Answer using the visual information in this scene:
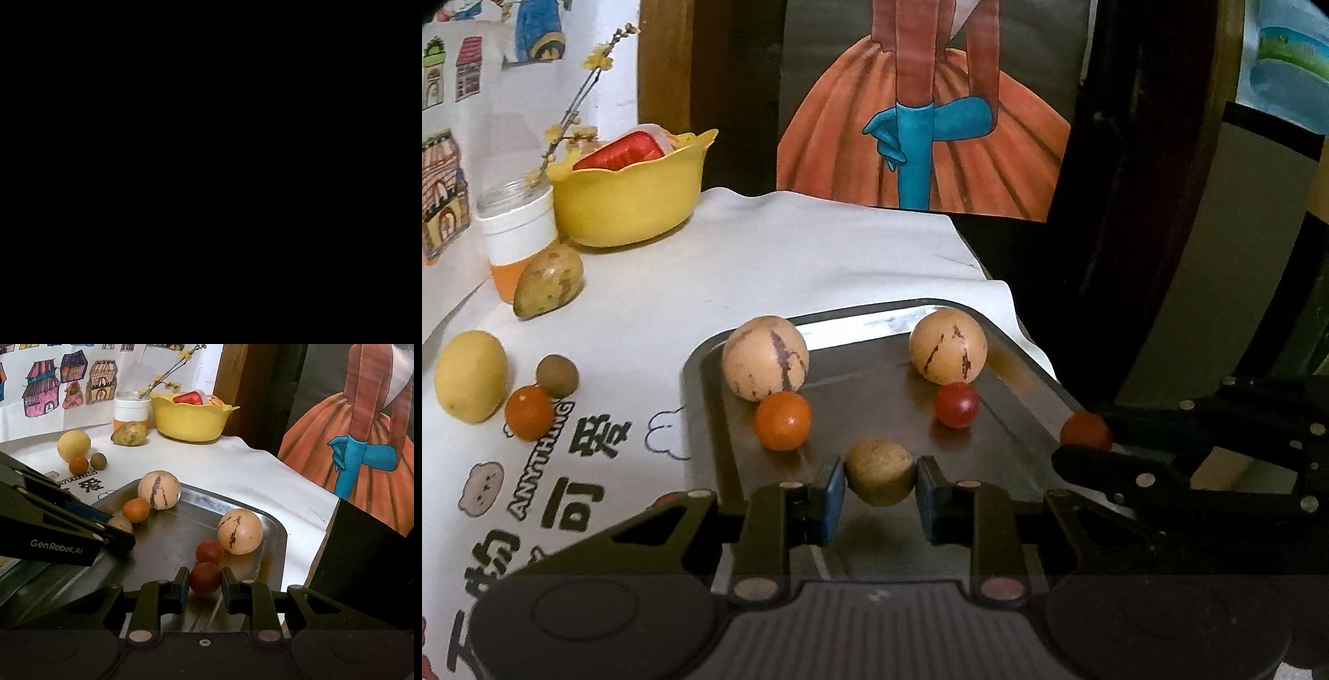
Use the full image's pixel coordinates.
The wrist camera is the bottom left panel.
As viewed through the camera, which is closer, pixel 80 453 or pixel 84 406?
pixel 80 453

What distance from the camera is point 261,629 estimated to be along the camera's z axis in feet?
0.194

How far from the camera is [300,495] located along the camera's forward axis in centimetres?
38.1

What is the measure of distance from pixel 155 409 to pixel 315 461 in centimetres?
54.8

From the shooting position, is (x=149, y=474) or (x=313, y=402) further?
(x=313, y=402)

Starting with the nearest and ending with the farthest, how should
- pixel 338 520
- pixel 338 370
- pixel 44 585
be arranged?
pixel 44 585 < pixel 338 370 < pixel 338 520

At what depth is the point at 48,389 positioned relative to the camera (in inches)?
11.12

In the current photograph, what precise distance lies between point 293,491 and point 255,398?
0.404 metres

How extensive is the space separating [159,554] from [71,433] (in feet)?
0.897

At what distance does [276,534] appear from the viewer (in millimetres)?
232

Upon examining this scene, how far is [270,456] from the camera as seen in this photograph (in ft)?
1.753

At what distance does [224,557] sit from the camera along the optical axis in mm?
206

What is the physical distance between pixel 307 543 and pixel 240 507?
96mm

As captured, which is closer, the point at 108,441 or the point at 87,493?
the point at 87,493

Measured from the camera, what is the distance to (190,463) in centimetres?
39.8

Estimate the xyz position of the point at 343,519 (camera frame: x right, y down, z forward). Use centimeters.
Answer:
(49.8, 2.4, 69.5)

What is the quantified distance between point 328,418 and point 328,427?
2.9cm

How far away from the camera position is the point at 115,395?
41.7 centimetres

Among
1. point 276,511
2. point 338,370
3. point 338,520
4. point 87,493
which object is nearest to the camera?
point 87,493

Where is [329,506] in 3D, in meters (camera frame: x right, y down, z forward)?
(0.233, -0.012, 0.373)

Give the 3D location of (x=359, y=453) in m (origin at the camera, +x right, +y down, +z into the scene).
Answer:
(0.502, -0.197, 0.578)

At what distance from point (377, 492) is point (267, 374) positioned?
1.788 ft

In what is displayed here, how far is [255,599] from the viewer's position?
8.1 cm
